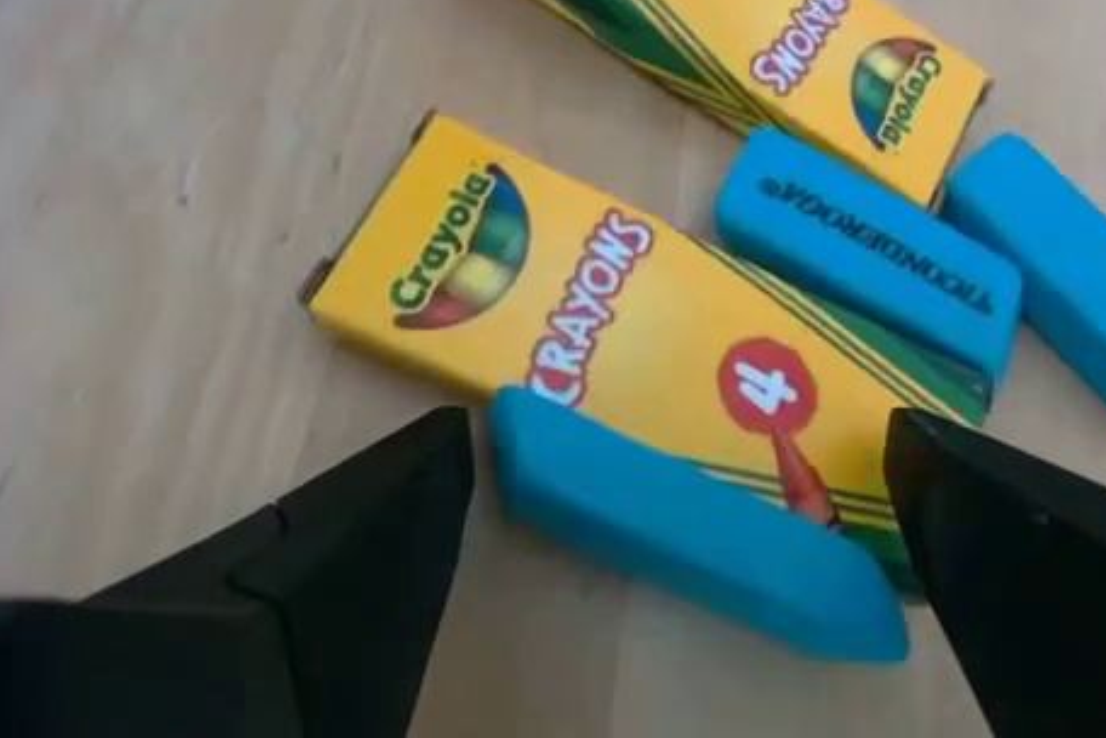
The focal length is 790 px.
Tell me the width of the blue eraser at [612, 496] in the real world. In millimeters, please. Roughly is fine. 16 millimetres.
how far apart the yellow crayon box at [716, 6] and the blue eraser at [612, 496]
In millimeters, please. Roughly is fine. 84 millimetres.
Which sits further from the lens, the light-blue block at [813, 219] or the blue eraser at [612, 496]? The light-blue block.
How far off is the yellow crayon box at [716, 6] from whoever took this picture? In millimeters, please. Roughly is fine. 132 millimetres.
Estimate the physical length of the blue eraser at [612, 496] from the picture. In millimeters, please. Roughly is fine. 58 millimetres.
